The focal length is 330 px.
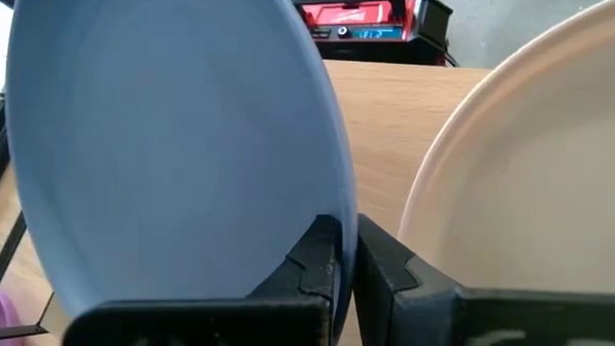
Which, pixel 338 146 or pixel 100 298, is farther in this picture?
pixel 100 298

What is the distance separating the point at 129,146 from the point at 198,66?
59 mm

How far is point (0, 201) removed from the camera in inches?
20.07

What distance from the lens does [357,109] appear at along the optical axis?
0.560ft

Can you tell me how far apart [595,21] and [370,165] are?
9.3 cm

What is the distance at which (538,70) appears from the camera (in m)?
0.106

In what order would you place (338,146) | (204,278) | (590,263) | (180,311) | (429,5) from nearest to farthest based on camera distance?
(180,311) → (338,146) → (590,263) → (204,278) → (429,5)

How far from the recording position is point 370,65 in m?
0.175

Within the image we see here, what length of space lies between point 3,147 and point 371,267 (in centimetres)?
68.4

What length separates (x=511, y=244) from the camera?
4.69 inches

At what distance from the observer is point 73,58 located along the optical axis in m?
0.155

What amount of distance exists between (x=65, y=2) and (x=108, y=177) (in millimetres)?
80

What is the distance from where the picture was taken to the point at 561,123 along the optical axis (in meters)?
0.110

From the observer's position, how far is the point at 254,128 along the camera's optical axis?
0.117 metres

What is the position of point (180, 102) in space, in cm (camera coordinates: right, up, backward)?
(-5.2, 2.9, -13.8)

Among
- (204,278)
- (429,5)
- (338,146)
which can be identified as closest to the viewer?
(338,146)

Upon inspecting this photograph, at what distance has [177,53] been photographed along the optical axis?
0.131 m

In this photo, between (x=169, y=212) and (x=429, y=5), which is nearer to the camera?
(x=169, y=212)

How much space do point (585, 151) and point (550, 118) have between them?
16 millimetres

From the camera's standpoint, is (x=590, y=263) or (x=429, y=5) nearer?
(x=590, y=263)

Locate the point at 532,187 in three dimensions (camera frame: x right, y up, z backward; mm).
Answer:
(80, -5, -117)

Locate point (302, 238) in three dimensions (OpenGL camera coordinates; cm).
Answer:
(-0.1, -1.7, -8.6)

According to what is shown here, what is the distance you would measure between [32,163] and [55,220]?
0.102ft
